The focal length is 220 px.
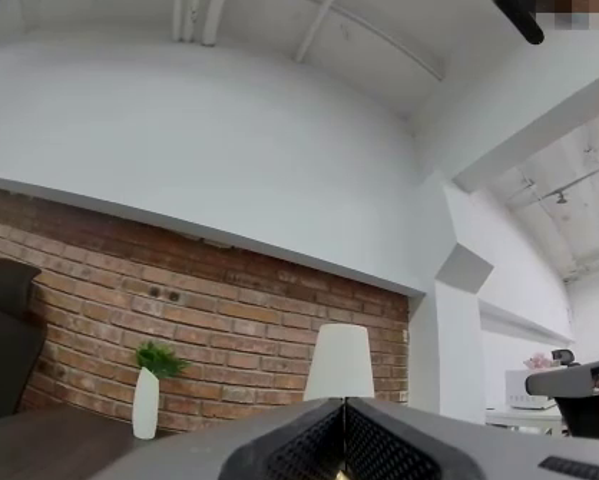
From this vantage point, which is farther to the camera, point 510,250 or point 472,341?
point 510,250

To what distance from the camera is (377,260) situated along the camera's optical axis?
953mm

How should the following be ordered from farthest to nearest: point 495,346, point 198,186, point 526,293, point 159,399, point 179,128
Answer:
point 526,293, point 495,346, point 179,128, point 198,186, point 159,399

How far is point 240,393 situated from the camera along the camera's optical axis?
646mm

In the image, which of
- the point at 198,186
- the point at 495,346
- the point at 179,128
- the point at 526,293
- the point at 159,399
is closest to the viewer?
the point at 159,399

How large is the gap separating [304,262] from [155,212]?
0.59 m

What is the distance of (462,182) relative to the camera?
1194mm

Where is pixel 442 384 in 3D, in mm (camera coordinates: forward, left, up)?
(674, -614, -624)

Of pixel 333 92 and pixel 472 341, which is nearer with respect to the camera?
pixel 472 341

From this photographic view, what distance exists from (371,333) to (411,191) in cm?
98.9

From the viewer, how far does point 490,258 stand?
3.159 feet

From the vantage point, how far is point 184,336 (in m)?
0.69

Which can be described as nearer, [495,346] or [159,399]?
[159,399]

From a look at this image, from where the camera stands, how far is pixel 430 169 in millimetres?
1413

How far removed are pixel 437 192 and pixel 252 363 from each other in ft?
4.25

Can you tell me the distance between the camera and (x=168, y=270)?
786mm

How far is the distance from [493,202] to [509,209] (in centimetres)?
62.5

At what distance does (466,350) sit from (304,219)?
1.05 meters

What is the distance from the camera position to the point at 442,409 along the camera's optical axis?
61.6 centimetres

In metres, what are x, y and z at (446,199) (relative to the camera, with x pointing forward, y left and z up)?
(1.035, -0.788, 0.256)

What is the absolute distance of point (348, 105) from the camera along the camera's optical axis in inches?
62.14

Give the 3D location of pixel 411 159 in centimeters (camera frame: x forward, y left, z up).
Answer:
(155.7, -84.8, 66.8)

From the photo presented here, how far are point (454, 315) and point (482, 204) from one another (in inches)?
65.35
